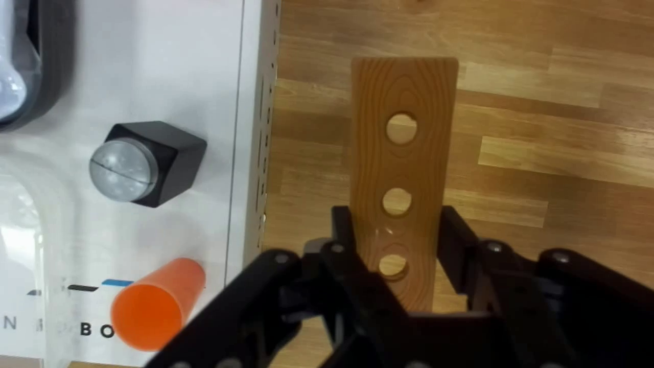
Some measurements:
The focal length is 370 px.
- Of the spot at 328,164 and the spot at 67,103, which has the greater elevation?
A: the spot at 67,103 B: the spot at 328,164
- A: the spot at 67,103
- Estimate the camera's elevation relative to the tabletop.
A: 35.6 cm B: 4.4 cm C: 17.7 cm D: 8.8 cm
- A: 35.6 cm
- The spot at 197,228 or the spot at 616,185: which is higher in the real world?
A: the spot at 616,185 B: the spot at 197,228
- B: the spot at 197,228
